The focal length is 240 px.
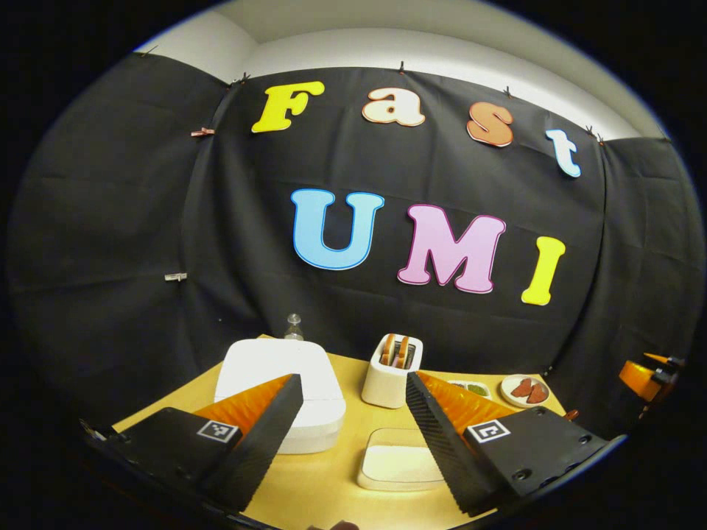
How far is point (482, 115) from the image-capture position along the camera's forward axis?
634 mm

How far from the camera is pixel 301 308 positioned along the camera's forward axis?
85.1cm

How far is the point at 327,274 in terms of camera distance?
0.826m

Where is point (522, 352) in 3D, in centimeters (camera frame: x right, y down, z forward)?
(69.6, 40.2, 71.7)

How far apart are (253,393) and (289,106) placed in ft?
3.531

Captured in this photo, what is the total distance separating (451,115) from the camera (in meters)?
0.662

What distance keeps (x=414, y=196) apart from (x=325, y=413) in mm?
731

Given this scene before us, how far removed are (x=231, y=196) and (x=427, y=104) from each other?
85.9 cm

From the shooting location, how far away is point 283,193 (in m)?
0.808

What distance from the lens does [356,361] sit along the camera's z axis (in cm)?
76.9

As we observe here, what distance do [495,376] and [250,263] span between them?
1040 mm

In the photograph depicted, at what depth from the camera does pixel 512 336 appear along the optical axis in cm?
72.2

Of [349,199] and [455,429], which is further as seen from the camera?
[349,199]

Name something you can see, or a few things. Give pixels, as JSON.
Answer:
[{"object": "light wooden table", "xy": [334, 486]}]

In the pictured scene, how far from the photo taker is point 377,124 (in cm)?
72.1

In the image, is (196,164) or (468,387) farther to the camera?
(196,164)

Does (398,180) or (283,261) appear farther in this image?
(283,261)

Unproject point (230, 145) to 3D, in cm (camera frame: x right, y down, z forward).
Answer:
(-51.7, -57.9, 77.5)
